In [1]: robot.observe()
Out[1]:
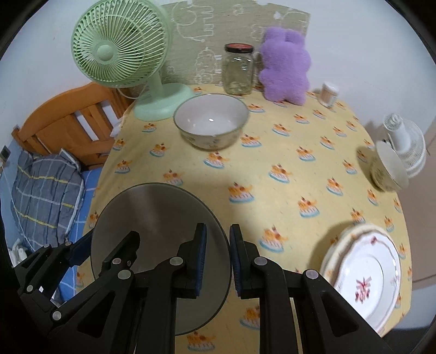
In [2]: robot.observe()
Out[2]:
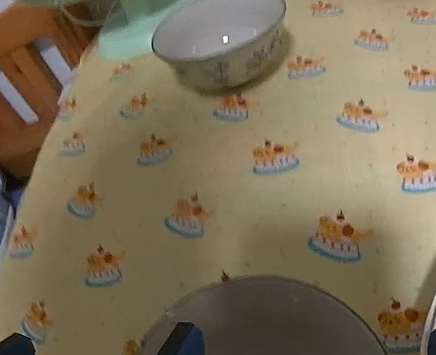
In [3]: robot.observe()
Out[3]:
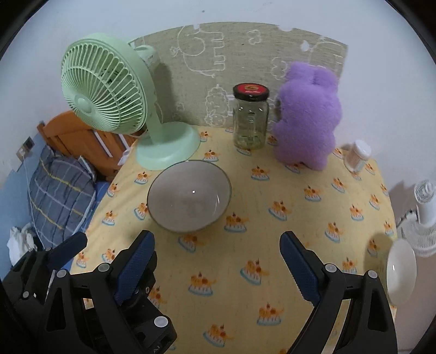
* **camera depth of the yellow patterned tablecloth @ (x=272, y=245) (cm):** 25
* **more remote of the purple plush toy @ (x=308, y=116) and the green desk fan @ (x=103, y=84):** purple plush toy
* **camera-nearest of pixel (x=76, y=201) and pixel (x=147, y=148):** pixel (x=147, y=148)
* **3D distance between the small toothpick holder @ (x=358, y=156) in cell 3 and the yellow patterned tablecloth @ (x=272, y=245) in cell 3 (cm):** 29
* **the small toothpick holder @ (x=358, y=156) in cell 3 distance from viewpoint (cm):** 28
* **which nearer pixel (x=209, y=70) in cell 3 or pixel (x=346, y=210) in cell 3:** pixel (x=346, y=210) in cell 3
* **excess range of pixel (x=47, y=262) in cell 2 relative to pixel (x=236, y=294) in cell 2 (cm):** 16
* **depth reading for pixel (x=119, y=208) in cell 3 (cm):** 31
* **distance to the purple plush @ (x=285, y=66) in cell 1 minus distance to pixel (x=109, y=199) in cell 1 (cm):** 4
